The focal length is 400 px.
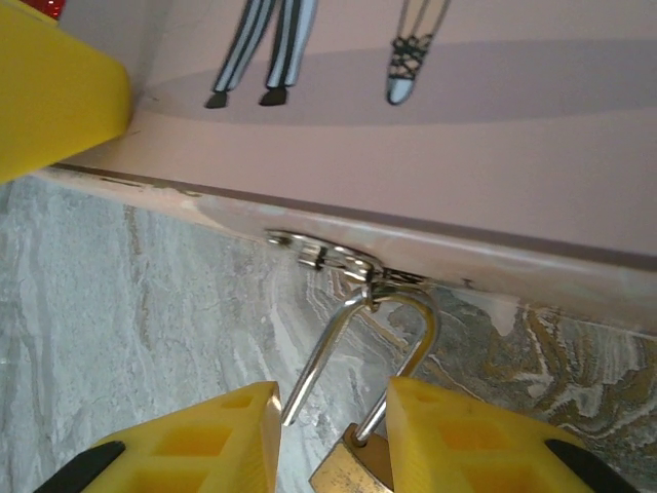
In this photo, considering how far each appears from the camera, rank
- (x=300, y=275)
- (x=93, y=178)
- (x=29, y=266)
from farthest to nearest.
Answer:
(x=29, y=266) → (x=300, y=275) → (x=93, y=178)

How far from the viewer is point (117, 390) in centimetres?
20.4

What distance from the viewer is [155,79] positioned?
8.9cm

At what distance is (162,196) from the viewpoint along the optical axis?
3.11 inches

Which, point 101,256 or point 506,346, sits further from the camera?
point 101,256

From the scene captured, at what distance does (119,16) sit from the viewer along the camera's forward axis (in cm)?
10.5

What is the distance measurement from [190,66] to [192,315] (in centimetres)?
13.1

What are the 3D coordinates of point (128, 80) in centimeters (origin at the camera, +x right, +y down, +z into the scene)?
(-4.6, -3.8, 9.1)

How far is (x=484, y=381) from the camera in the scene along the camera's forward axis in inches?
4.63

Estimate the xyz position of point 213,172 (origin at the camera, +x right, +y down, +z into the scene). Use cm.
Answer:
(-2.1, -1.3, 7.2)

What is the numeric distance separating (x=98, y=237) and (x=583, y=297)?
26.9cm

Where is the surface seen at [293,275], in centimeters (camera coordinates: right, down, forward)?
(-1.5, 1.2, 16.3)

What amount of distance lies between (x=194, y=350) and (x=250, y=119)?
14.1cm

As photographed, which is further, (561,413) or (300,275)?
(300,275)

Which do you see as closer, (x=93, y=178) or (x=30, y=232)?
(x=93, y=178)

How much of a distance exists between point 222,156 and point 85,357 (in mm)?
210

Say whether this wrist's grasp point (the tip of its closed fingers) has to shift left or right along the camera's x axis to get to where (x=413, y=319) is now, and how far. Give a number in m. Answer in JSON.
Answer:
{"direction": "right", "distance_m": 0.027}

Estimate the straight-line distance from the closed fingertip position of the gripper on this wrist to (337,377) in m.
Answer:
0.05

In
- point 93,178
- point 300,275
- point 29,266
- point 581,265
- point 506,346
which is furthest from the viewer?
point 29,266

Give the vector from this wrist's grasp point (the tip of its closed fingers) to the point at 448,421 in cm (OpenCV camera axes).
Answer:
(2.0, -0.4, -2.2)

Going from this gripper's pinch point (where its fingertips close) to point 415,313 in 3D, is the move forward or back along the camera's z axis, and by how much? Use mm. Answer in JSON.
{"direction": "forward", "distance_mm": 40}

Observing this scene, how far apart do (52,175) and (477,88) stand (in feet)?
0.36

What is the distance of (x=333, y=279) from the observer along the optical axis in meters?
0.15

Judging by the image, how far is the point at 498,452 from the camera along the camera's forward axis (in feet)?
0.20

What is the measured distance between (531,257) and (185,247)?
18.6 centimetres

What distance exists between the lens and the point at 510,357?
0.12 m

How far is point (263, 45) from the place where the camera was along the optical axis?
0.239ft
